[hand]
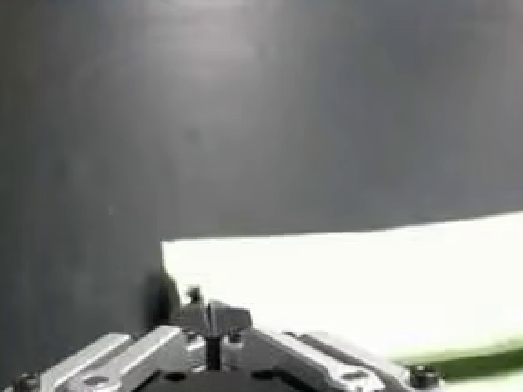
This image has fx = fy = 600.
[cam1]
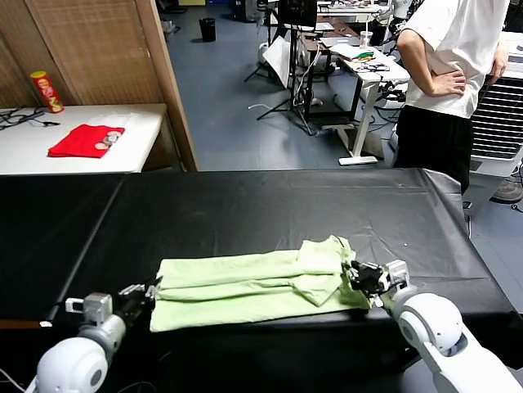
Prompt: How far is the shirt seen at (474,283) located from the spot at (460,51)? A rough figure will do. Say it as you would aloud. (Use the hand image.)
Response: Twenty-eight centimetres

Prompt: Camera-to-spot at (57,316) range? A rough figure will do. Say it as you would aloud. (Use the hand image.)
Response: Twenty-six centimetres

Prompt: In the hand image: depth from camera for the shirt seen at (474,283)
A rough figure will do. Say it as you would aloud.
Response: Twenty-nine centimetres

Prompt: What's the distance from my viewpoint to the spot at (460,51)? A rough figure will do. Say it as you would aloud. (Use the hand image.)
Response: Fifty-two centimetres

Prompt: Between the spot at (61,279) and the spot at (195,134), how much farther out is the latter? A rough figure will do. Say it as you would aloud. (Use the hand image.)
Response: Eleven centimetres

